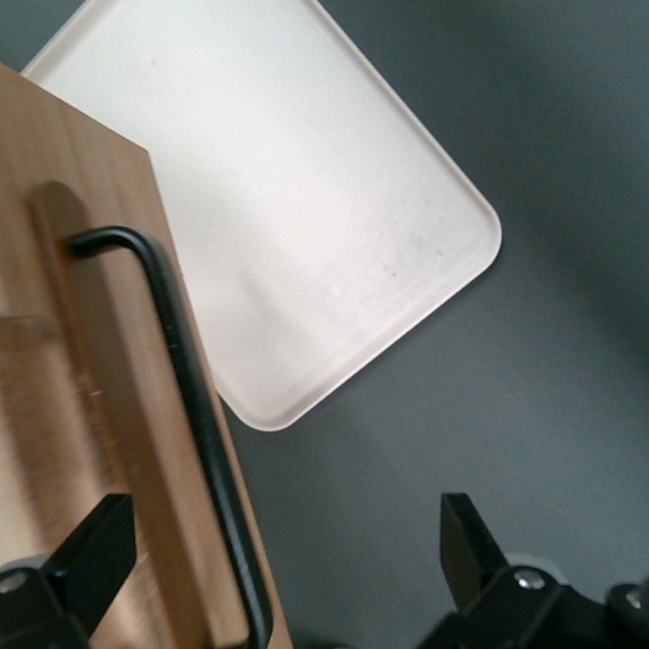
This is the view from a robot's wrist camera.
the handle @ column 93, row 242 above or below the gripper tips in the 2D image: Above
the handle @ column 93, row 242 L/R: Left
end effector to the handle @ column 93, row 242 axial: 4 centimeters
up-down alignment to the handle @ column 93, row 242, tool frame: Up 8 centimeters
